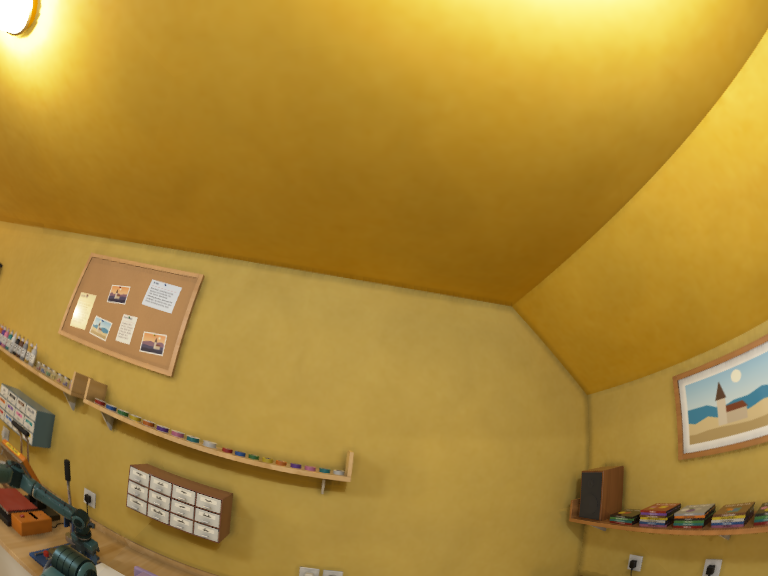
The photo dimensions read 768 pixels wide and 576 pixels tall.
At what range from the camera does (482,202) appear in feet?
3.30

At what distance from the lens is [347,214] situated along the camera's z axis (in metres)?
1.14

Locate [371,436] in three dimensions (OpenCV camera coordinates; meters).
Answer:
(-0.054, 0.641, 1.241)

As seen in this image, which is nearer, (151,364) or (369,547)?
(369,547)

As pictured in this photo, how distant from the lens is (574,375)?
1.51 metres

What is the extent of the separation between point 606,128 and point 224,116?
1120 mm

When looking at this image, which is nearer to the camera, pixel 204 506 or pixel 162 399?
pixel 204 506

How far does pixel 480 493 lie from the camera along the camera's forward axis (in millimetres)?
1180

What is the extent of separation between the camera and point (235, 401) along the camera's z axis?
1198 mm

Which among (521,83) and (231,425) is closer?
(521,83)

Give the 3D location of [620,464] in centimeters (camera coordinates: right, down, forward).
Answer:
(119.7, 89.3, 107.6)

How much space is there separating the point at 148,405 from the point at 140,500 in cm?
45.6

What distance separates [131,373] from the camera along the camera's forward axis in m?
1.13

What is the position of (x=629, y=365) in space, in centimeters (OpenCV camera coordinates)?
(120.1, 37.9, 116.2)

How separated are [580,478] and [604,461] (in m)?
0.17

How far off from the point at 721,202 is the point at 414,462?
5.114ft

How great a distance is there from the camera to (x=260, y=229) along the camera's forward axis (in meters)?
1.26

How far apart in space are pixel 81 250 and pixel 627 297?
3.00 metres

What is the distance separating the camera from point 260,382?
1.26m

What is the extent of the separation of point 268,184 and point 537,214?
3.188 ft

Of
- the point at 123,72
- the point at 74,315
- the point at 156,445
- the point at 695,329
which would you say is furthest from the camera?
the point at 74,315

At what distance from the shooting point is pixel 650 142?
628mm

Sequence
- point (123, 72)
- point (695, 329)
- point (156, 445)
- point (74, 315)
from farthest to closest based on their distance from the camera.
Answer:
point (74, 315)
point (156, 445)
point (695, 329)
point (123, 72)
